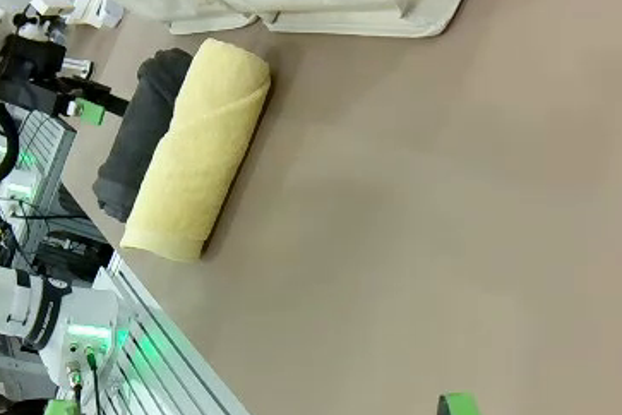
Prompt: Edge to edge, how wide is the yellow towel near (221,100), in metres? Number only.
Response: 0.075

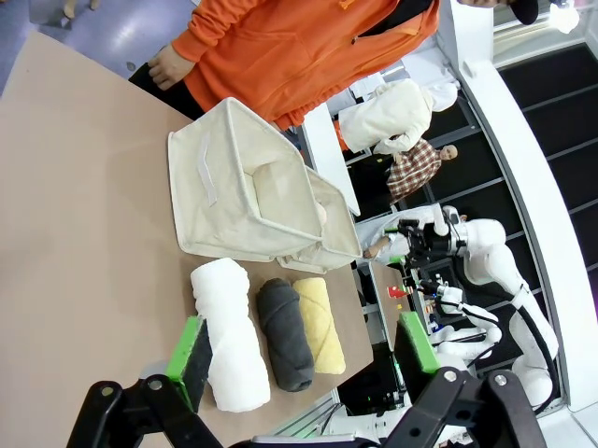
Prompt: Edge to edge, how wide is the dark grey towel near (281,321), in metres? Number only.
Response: 0.068

